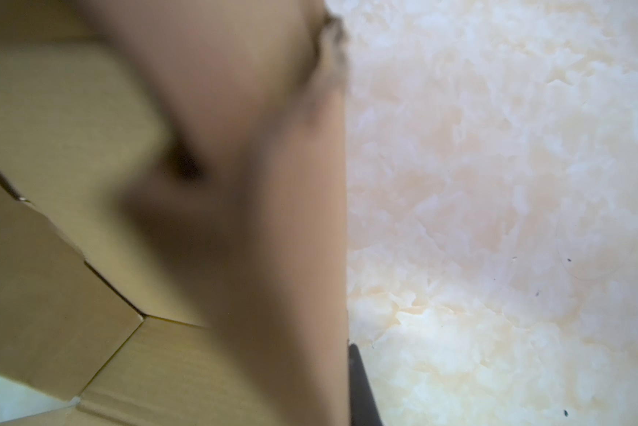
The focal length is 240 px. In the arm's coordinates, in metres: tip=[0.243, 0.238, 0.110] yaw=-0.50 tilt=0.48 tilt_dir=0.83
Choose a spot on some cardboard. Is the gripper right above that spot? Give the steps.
Cardboard: at (53, 315)
Where the gripper would land: (321, 286)
Offset right in the picture ≈ -0.134 m
Offset up in the picture ≈ 0.006 m (measured in the arm's xy plane; from this camera angle, the point appears below the landing spot)
Picture right, in the arm's axes = (cos(yaw), sin(yaw)) = (cos(-0.50), sin(-0.50)) = (0.878, -0.479)
Picture up, in the arm's axes = (-sin(yaw), cos(yaw)) = (0.479, 0.878)
Move = offset right × picture right + offset up × picture up = -0.134 × (0.878, -0.479) + 0.006 × (0.479, 0.878) = (-0.115, 0.069) m
Goal = tip + move = (0.243, 0.238) + (-0.115, 0.069) = (0.128, 0.307) m
Length of the move = √((-0.115)² + 0.069²) = 0.134 m
Lined up (within 0.02 m)? 0.134 ≥ 0.02, so no
